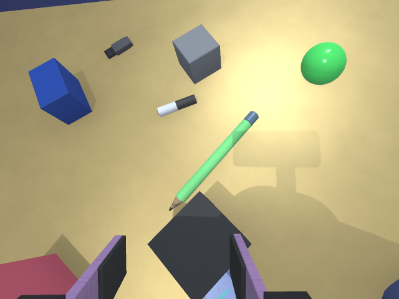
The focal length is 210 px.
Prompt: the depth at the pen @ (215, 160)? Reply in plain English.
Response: I'd estimate 20.9 cm.

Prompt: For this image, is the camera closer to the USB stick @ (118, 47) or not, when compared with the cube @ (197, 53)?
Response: no

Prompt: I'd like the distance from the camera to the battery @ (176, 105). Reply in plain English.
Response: 23.5 cm or so.

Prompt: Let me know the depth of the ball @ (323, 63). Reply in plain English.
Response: I'd estimate 19.8 cm.

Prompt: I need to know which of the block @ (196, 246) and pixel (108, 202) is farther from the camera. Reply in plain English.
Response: Pixel (108, 202) is deeper.

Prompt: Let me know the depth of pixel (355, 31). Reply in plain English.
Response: Looks like 24.4 cm.

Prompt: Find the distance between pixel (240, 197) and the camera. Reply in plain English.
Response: Somewhere near 20.5 cm.

